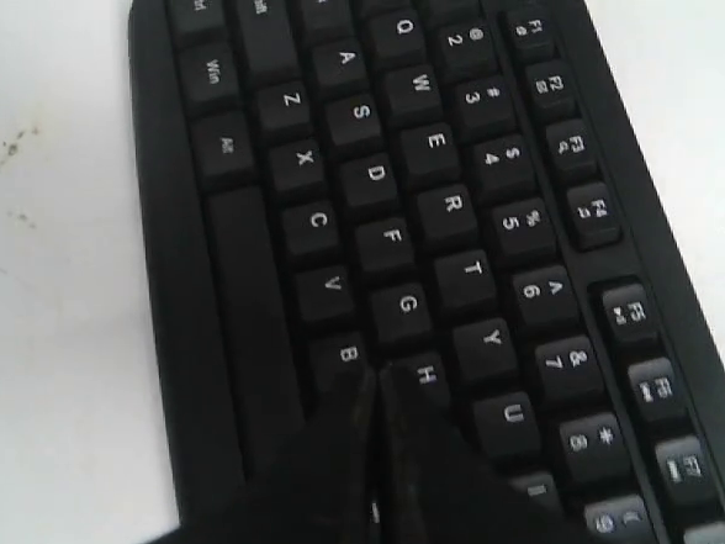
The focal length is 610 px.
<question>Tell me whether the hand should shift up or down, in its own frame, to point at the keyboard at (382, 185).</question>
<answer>up</answer>
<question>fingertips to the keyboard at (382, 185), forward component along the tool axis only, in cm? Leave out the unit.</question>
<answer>6.8</answer>
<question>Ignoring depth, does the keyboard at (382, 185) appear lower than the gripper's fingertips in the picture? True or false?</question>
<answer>False</answer>
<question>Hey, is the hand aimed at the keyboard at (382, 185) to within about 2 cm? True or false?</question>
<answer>False</answer>
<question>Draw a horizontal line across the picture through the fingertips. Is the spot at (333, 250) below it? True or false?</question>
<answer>False</answer>
